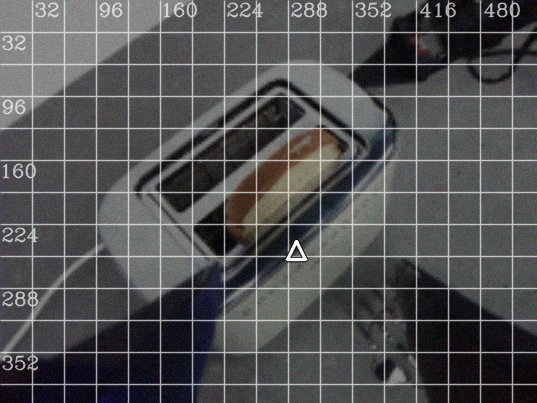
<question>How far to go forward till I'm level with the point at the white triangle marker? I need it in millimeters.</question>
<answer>~173 millimetres</answer>
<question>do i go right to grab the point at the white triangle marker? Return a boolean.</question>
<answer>false</answer>
